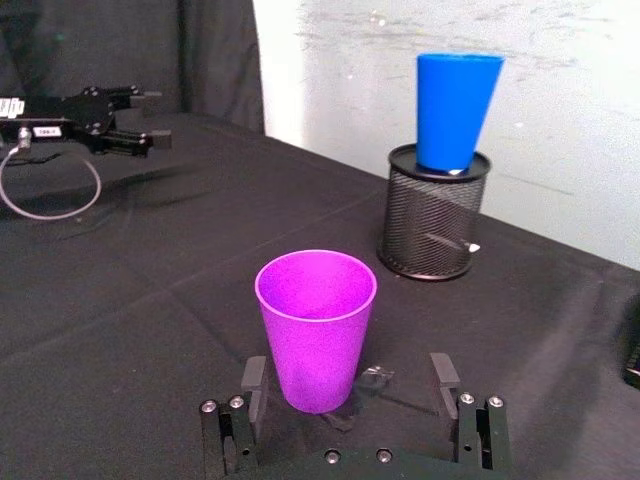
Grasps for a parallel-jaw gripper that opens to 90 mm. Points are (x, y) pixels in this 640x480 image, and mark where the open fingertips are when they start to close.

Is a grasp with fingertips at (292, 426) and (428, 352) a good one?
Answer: No

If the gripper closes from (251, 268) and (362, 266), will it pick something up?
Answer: No

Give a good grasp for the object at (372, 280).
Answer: [[240, 321], [391, 322]]

